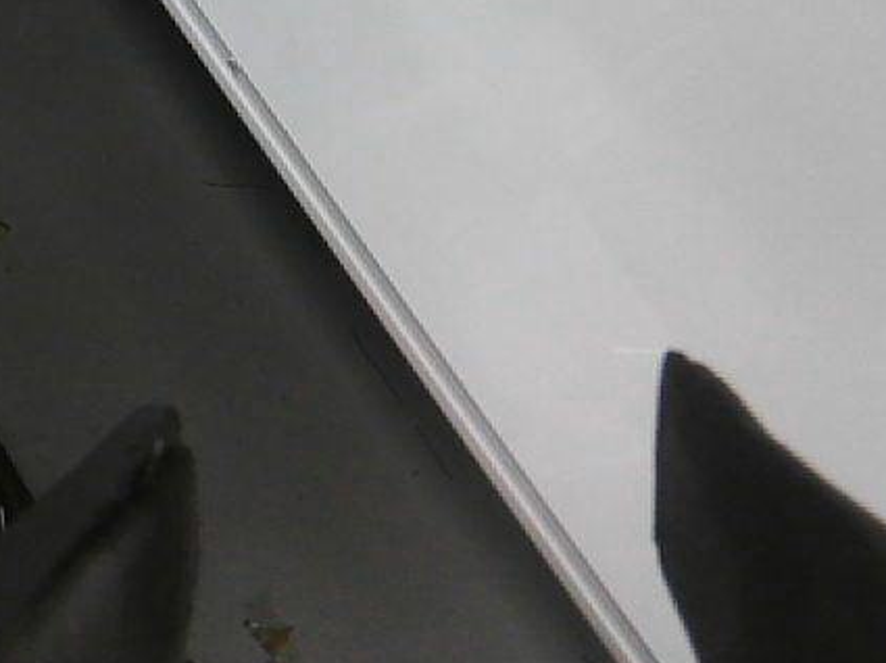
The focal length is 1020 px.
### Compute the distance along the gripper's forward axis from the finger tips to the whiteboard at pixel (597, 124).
Estimated 296 mm.

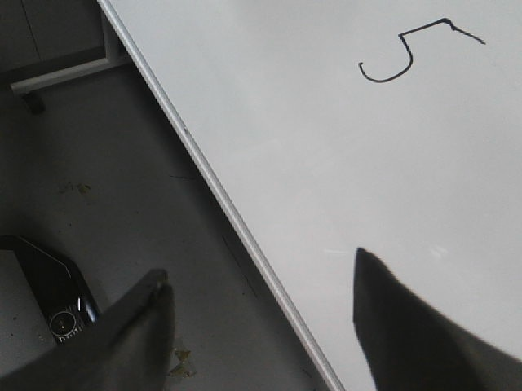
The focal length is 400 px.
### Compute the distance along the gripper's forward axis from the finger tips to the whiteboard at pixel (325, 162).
Estimated 297 mm.

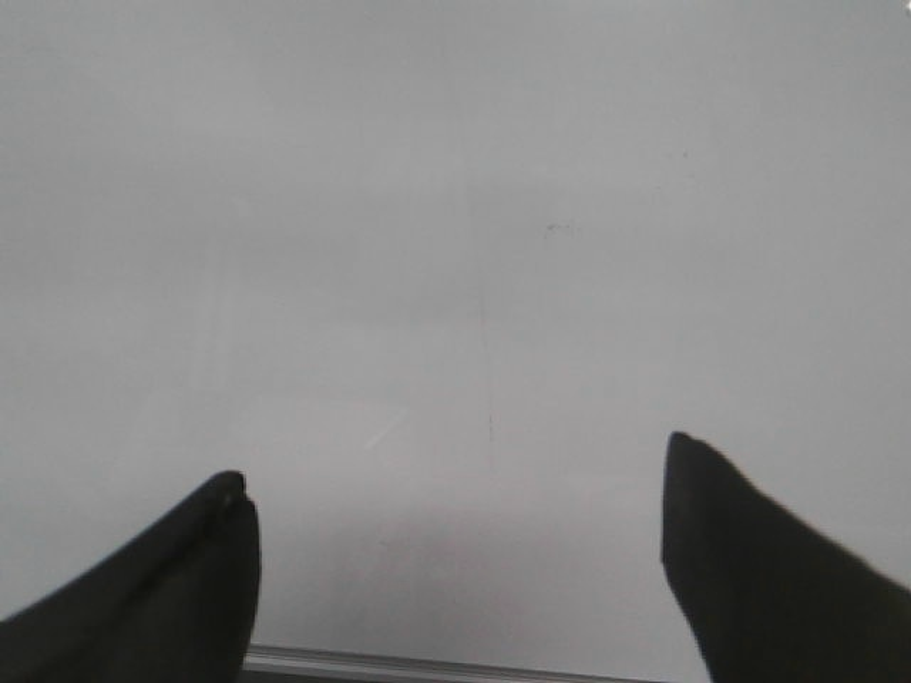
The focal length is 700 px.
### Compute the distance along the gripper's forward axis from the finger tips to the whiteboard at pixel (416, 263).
Estimated 181 mm.

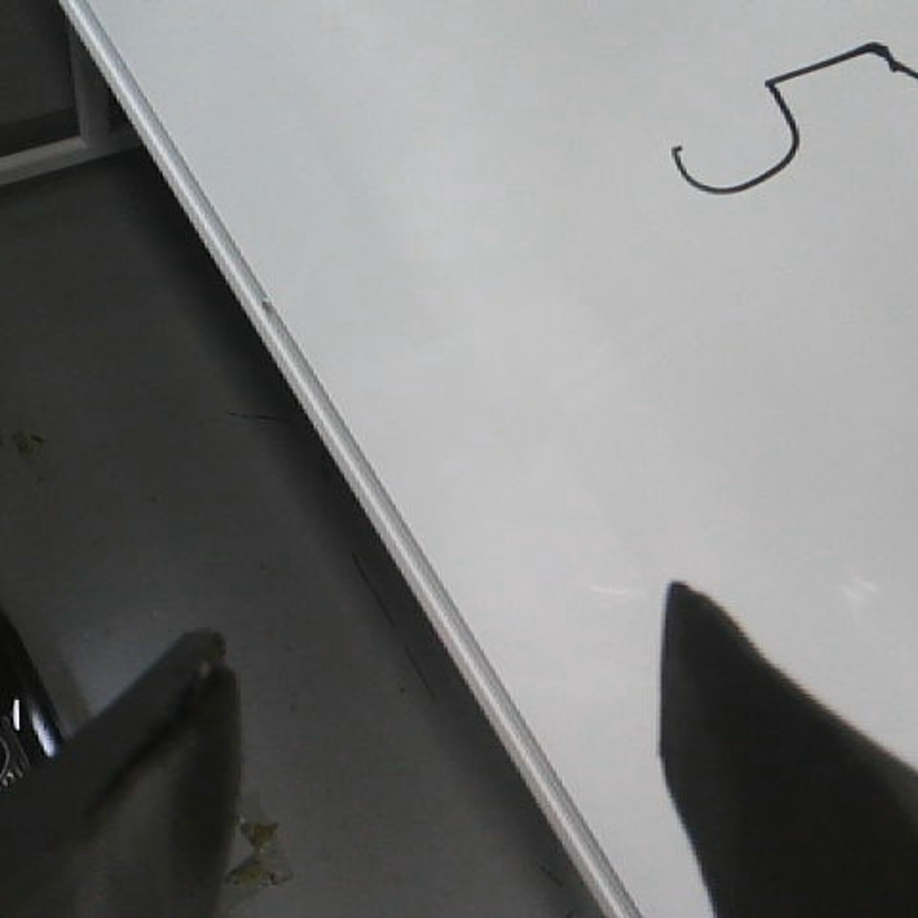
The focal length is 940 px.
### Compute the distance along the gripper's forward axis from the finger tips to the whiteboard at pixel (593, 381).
Estimated 297 mm.

